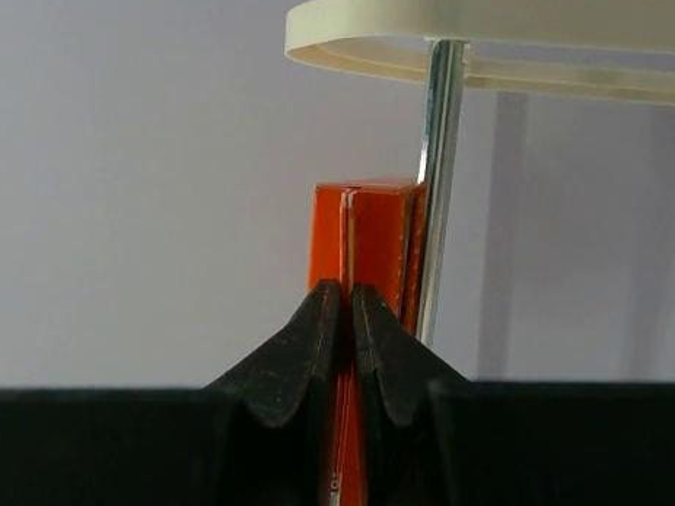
**Question:** Checking: how far is point 666,340 from my camera right now?
A) 13.6 in
B) 26.3 in
**Answer:** A) 13.6 in

**Question:** Work out how far point 241,12 is from the camera's viewpoint.
A) 52.4 in
B) 13.5 in
C) 26.7 in
D) 103.2 in
**Answer:** B) 13.5 in

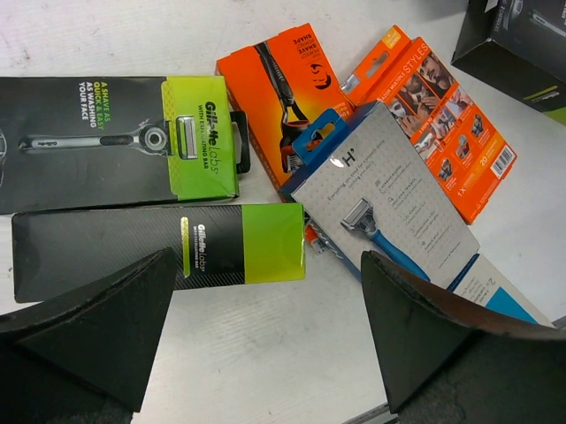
**Question:** Checking: how far is point 180,372 from my camera right now?
A) 6.4 in
B) 12.4 in
**Answer:** B) 12.4 in

**Question:** Work out how far point 109,95 is from the camera's viewpoint.
A) 27.4 in
B) 10.1 in
C) 16.6 in
**Answer:** B) 10.1 in

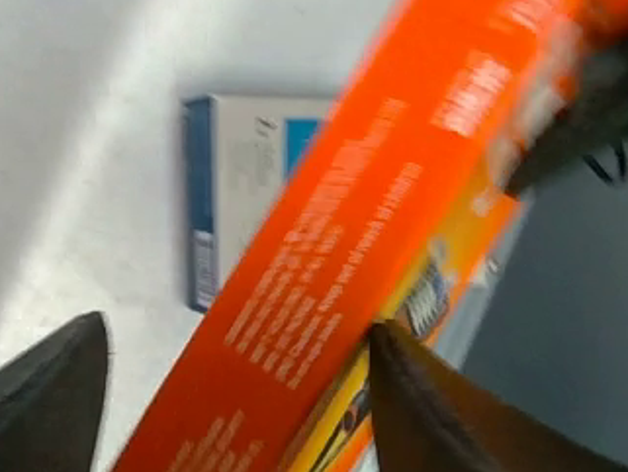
**Question:** Checking: how far is point 137,394 from my camera right now?
A) 8.1 in
B) 15.7 in
**Answer:** B) 15.7 in

**Question:** Work out how far point 488,63 is from the camera's viewpoint.
A) 2.5 in
B) 20.7 in
C) 10.3 in
D) 5.1 in
**Answer:** D) 5.1 in

